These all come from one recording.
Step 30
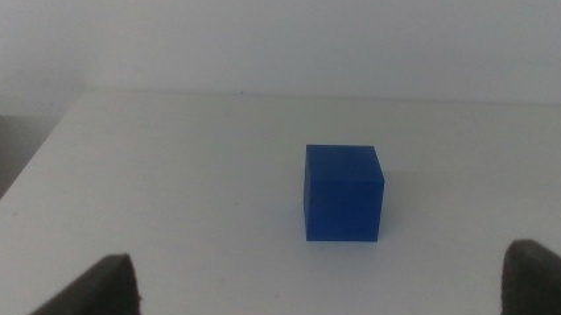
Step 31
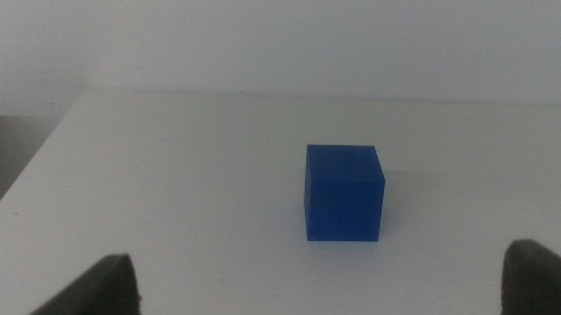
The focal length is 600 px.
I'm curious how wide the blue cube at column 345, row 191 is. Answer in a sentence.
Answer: The estimated width of the blue cube at column 345, row 191 is 51 millimeters.
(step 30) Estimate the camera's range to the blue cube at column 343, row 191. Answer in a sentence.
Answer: From where the picture was taken, the blue cube at column 343, row 191 is about 390 millimeters away.
